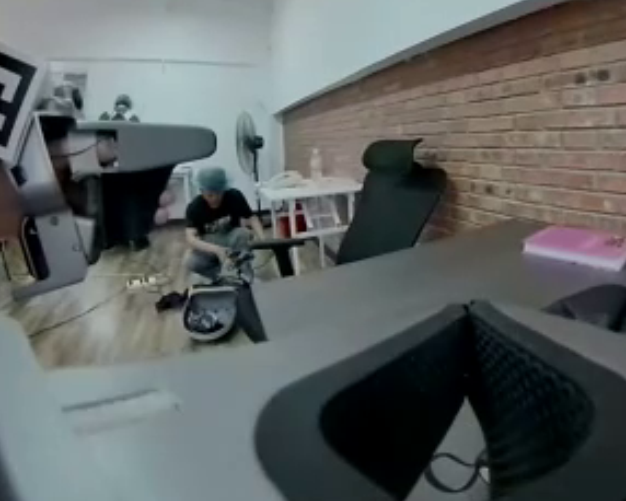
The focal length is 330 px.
From where this photo was taken, how far away is the surface at x=200, y=84? (in meters) Leave out the unit. 4.03
From the camera, how far is the surface at x=254, y=82? (in meters) Leave out the unit. 4.14
I want to know how far the surface at x=598, y=272 is from the camera. (in meters) Leave out the unit. 0.48
I need the actual distance from the surface at x=432, y=130 to the surface at x=200, y=84, not the on-screen one. (in meters) Leave out the unit. 3.71
Do you think the surface at x=432, y=130 or the surface at x=222, y=101 is closer to the camera? surface at x=432, y=130
If I'm looking through this camera, how far away is the surface at x=182, y=232? (in meters) Leave out the unit. 4.25
What's the z-distance of the surface at x=338, y=307 from the camera? (in meters) Leave out the unit. 0.61
